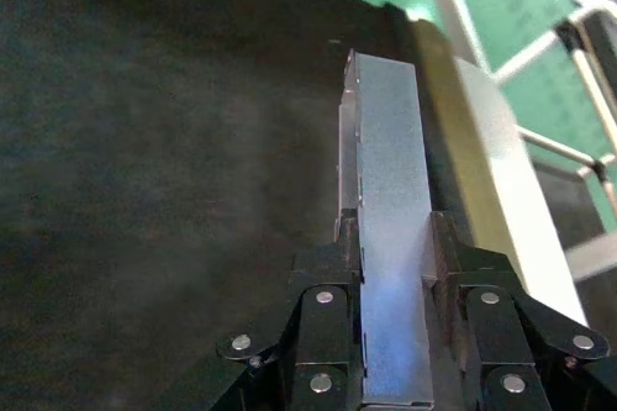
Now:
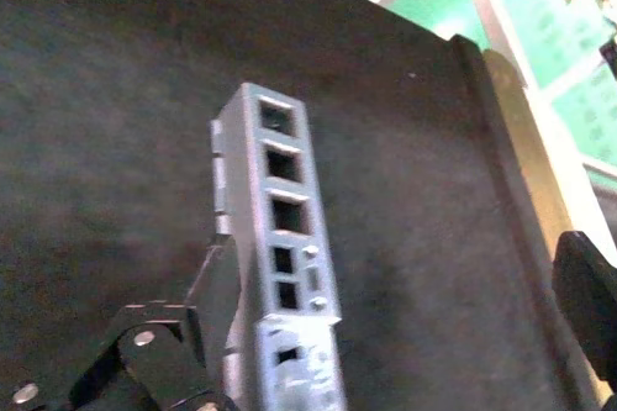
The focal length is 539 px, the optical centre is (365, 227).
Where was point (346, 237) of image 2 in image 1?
[251, 203]
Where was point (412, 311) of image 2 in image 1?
hidden
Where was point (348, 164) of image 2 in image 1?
[258, 130]
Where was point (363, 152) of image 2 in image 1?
[275, 118]
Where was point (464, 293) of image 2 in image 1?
hidden
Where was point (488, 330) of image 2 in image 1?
hidden
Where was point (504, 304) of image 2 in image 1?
hidden
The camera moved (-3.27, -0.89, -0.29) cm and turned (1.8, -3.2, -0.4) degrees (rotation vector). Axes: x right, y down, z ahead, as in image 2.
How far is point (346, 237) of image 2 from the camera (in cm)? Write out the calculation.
Match in image 1: (251, 203)
Lens distortion: small
Corrected for the turn = (251, 203) rotated by (-1.8, 3.2, 0.4) degrees = (282, 219)
Disparity in x = 282 − 346 = -64 px
Pixels from centre = 282 − 365 = -83 px
Depth = (focal length × move right − pixels from centre × move ahead) ÷ disparity = (539 × (-3.27) − (-83) × (-0.29)) ÷ (-64) = (-1762.53 − 24.07) ÷ (-64) = -1786.6 ÷ (-64) = 27.9 cm
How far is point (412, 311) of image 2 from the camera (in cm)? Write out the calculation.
Match in image 1: hidden, so can't triangulate
Estimated depth ≈ 29.2 cm
